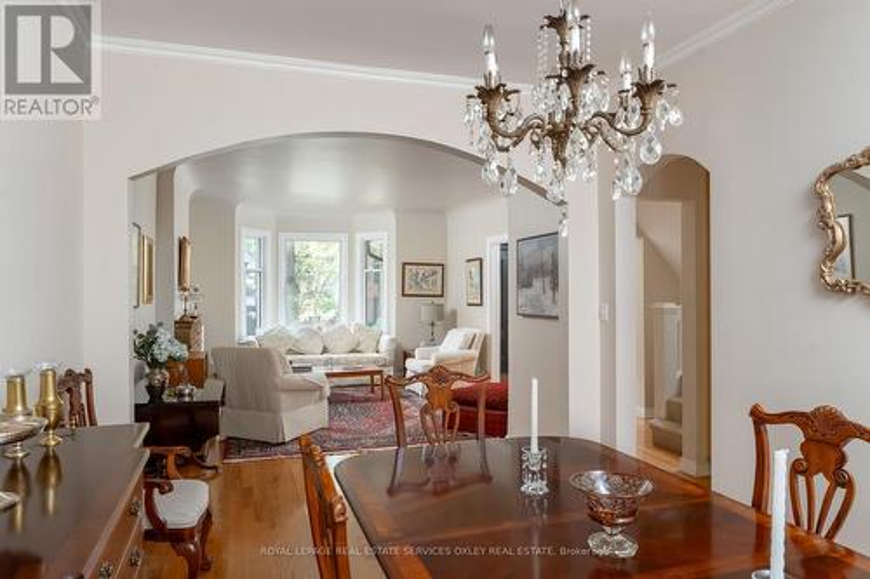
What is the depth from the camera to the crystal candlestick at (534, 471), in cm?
189.7
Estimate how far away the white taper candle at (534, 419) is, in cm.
191.0
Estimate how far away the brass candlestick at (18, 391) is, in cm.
165.8
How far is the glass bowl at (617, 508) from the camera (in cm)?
136.0
